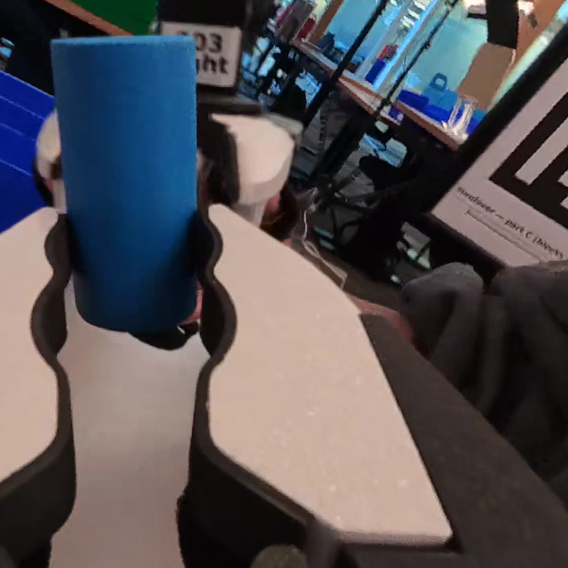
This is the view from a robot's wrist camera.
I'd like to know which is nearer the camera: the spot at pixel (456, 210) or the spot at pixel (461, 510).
spot at pixel (461, 510)
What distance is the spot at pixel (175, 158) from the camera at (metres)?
0.111
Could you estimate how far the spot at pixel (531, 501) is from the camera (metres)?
0.076
